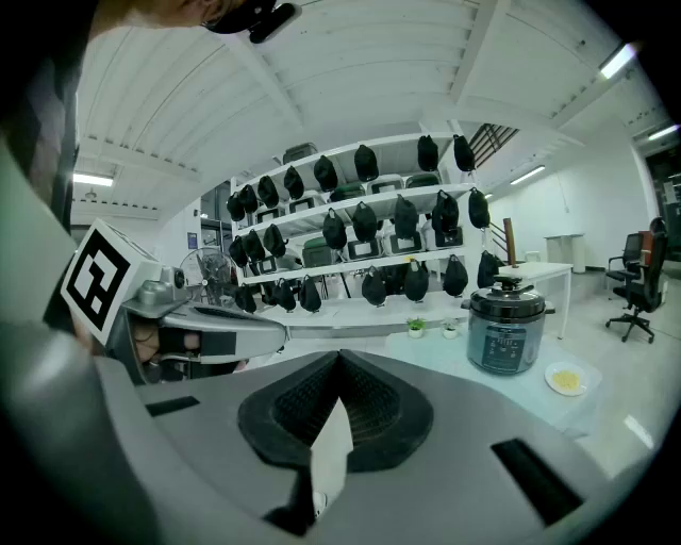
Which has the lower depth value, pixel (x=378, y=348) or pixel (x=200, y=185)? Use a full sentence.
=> Between pixel (x=378, y=348) and pixel (x=200, y=185), the one closer to the camera is pixel (x=378, y=348).
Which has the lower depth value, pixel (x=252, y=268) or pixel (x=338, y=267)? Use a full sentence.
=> Between pixel (x=252, y=268) and pixel (x=338, y=267), the one closer to the camera is pixel (x=338, y=267).
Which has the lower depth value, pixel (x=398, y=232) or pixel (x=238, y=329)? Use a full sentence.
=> Between pixel (x=398, y=232) and pixel (x=238, y=329), the one closer to the camera is pixel (x=238, y=329).
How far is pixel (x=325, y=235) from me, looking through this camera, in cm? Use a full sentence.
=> From the look of it, pixel (x=325, y=235) is 99.4 centimetres from the camera.
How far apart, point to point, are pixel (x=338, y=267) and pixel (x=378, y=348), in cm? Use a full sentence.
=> The distance separating pixel (x=338, y=267) and pixel (x=378, y=348) is roughly 93.6 centimetres.
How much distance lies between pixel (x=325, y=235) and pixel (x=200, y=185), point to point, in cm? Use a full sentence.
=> The straight-line distance between pixel (x=325, y=235) and pixel (x=200, y=185) is 283.6 centimetres.
